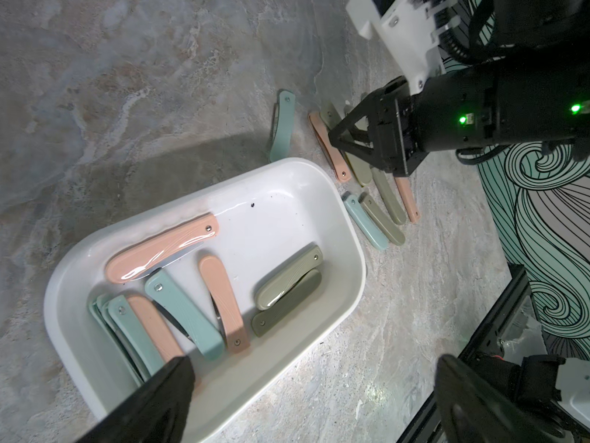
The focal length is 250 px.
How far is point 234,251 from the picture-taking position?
0.898 feet

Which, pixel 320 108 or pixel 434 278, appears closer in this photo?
pixel 320 108

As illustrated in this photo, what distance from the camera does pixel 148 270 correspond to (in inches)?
9.20

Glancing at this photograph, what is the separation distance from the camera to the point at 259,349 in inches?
9.96

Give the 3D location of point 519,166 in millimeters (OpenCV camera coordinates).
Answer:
(511, -117, 532)

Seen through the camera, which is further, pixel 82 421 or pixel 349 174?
pixel 349 174

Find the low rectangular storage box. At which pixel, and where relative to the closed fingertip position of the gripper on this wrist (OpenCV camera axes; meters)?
(279, 215), offset (-0.024, -0.059, 0.209)

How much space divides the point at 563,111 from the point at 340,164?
0.747 ft

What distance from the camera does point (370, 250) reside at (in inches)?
14.32

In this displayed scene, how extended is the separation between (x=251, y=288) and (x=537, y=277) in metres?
0.711

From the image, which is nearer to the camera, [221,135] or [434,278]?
[221,135]

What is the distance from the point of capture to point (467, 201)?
0.504 meters

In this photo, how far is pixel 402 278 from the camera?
0.385 metres

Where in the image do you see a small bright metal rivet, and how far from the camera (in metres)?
(209, 227), 0.258 metres

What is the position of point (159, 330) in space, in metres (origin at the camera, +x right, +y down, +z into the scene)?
(-0.119, 0.091, 0.226)

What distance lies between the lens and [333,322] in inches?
9.61

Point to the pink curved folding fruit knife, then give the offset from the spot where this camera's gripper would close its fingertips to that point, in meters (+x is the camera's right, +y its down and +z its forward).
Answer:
(160,250), offset (-0.128, -0.027, 0.140)

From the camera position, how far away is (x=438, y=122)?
202 millimetres

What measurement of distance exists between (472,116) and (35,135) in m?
0.350

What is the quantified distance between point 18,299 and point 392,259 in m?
0.407
